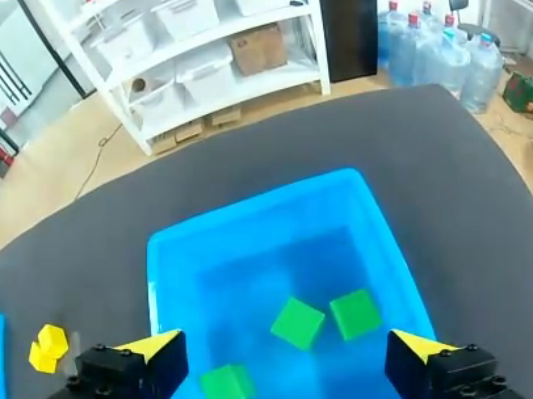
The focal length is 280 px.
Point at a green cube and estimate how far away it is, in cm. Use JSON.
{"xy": [297, 324], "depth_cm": 18.9}
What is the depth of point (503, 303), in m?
0.197
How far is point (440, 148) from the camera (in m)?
0.278
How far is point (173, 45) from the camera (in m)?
0.964
